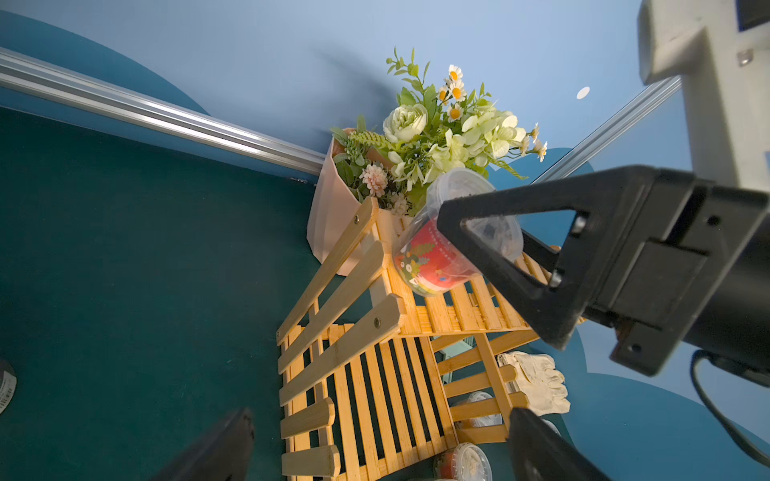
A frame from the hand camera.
How far is the container at (431, 266) from the end of the gripper fingers? Roughly is fine.
Answer:
9 centimeters
